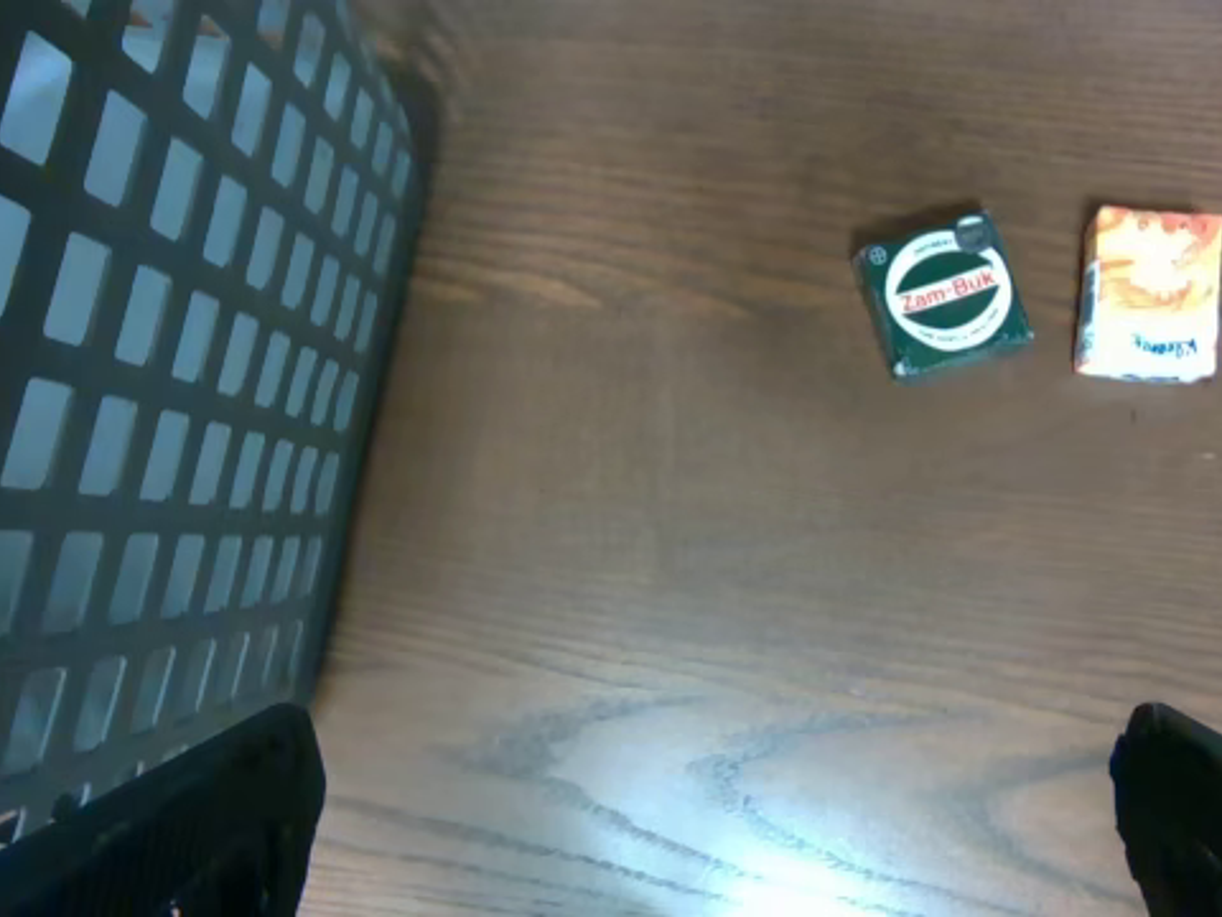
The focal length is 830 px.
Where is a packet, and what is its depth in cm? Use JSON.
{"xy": [1146, 340], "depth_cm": 36.1}
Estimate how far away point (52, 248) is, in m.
0.185
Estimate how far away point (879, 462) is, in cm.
39.1
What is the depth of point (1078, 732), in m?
0.370
